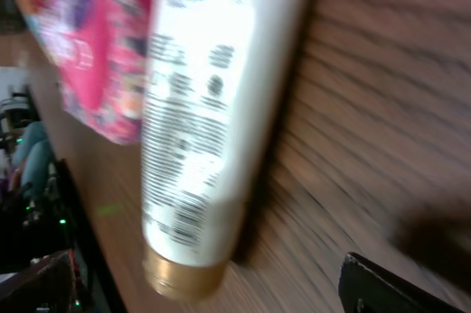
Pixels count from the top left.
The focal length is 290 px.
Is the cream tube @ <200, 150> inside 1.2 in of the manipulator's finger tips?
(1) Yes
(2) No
(2)
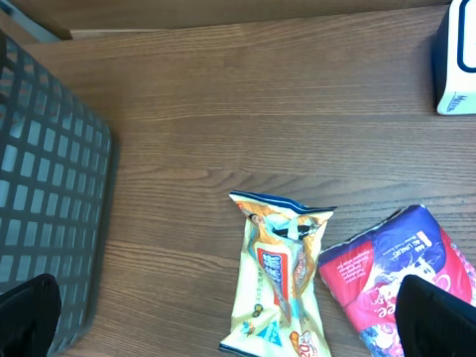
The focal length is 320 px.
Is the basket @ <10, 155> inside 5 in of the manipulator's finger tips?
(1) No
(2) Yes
(1)
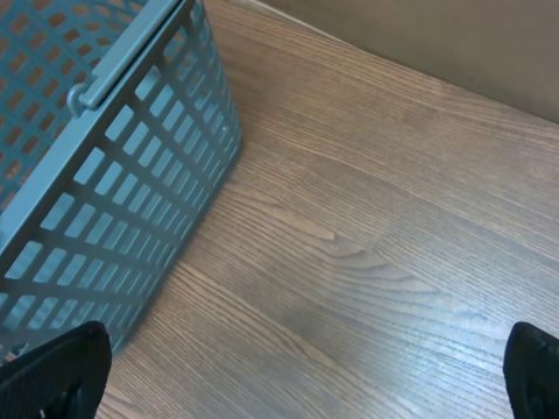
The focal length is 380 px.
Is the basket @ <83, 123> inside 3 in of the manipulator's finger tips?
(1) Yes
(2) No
(2)
